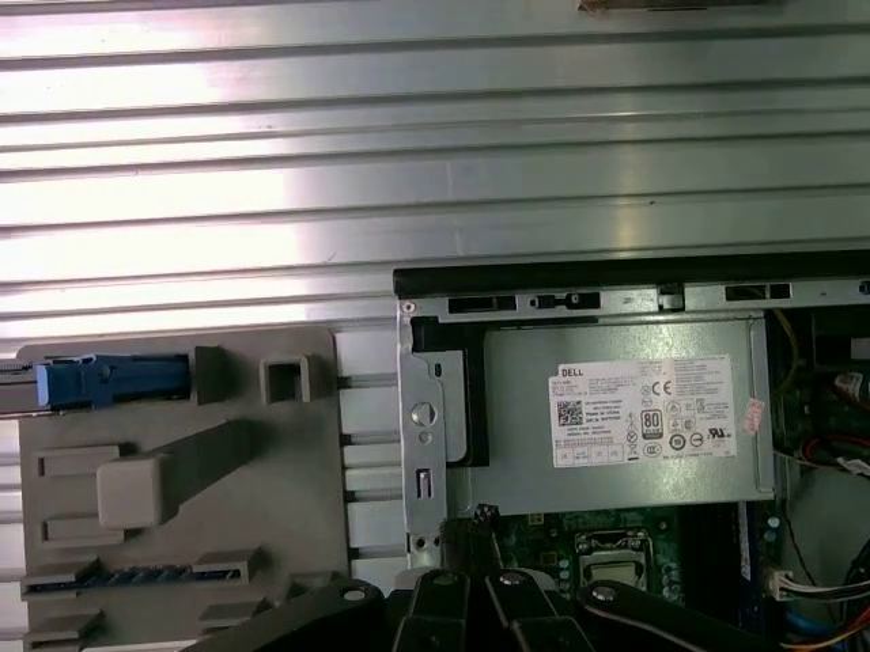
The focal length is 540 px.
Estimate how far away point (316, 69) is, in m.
0.381
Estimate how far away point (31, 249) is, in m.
0.375
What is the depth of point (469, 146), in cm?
38.3
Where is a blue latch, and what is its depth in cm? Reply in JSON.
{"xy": [89, 381], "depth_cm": 23.4}
